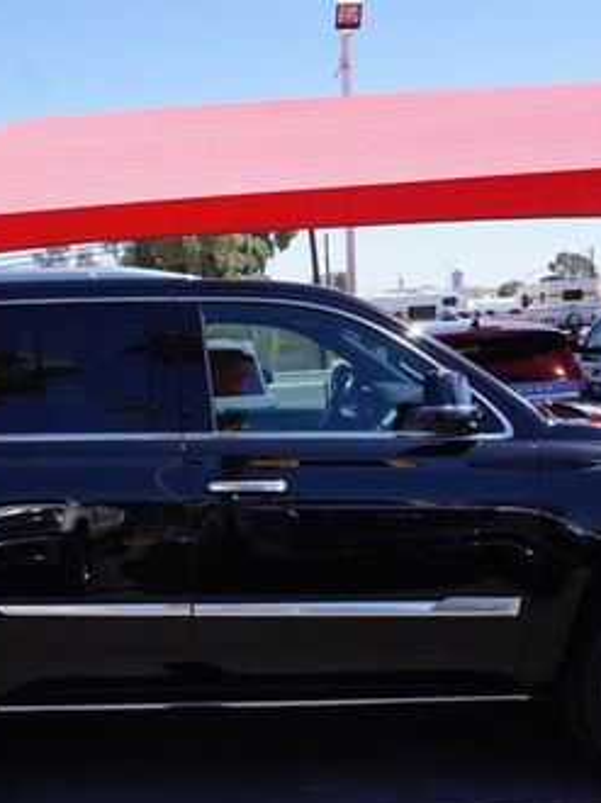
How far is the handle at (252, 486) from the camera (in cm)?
339.3
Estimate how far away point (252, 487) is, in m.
3.370
